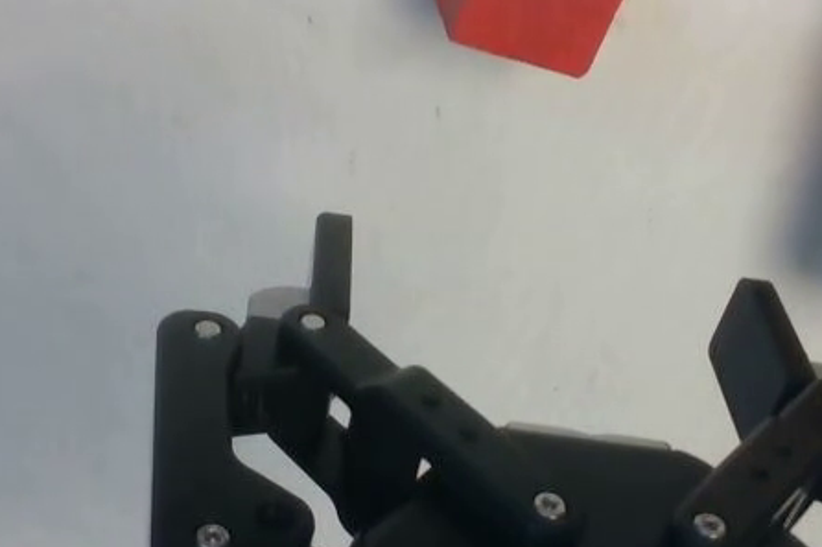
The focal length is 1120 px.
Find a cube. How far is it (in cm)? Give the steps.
Position in the image: (533, 15)
Edge pixels: (443, 23), (612, 23)
Size in pixels = 612 - 443 = 169 px
True size: about 5.3 cm
Distance from the camera = focal length * true size / size in pixels = 1120 * 5.3 / 169 = 35.1 cm
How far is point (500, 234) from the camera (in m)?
0.462
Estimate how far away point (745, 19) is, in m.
0.413
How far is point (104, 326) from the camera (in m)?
0.470
